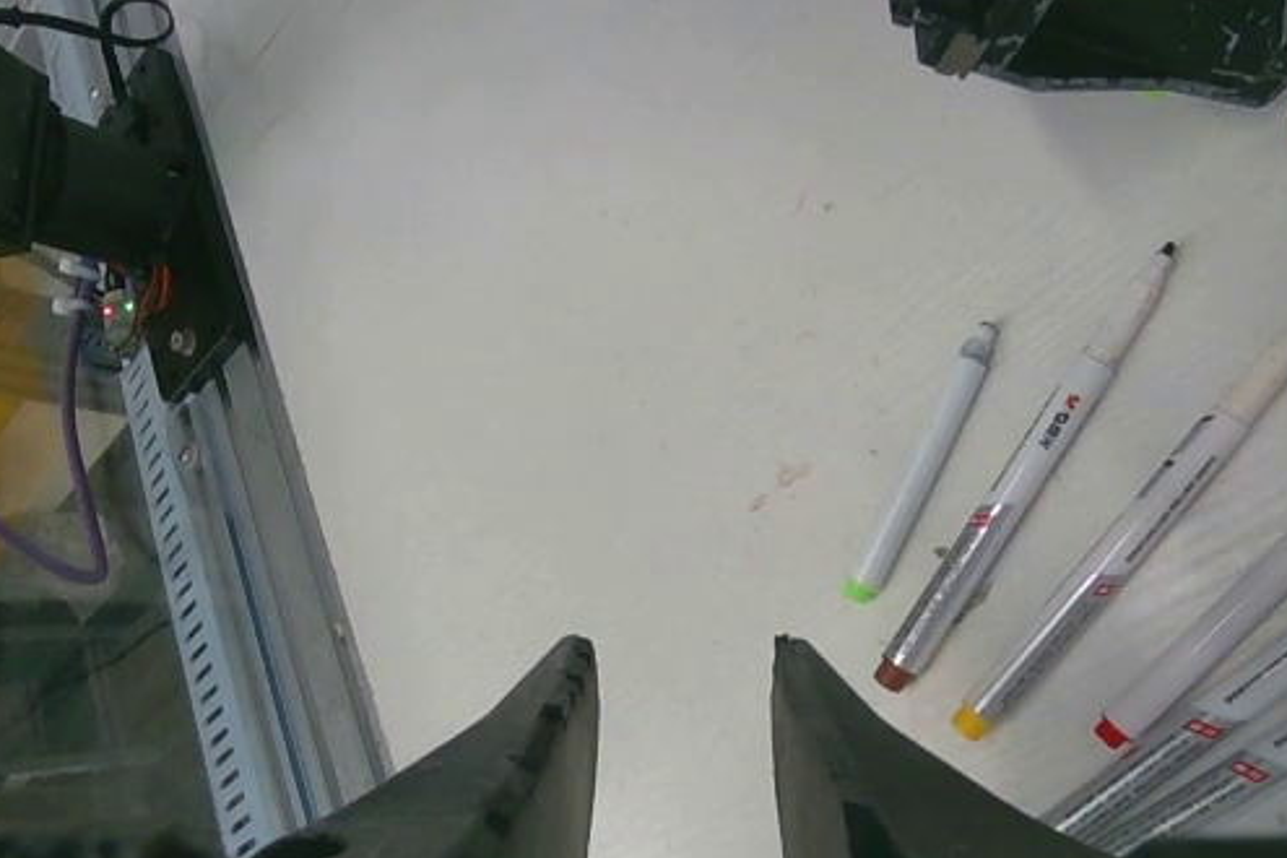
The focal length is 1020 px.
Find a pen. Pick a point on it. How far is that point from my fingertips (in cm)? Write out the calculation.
Where the fingertips would meet: pixel (685, 660), depth ≈ 14.9 cm
Pen: pixel (960, 583), depth ≈ 26.5 cm
Forward = object depth − fingertip depth = 26.5 − 14.9 = 11.6 cm
Right of the fingertips ≈ 7.1 cm
Down from the fingertips ≈ -0.6 cm
Total distance = √(forward² + right² + down²) = √(11.6² + 7.1² + (-0.6)²) = 13.6 cm
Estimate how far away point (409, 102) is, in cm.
42.0
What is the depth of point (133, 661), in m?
0.529
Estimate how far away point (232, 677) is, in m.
0.462
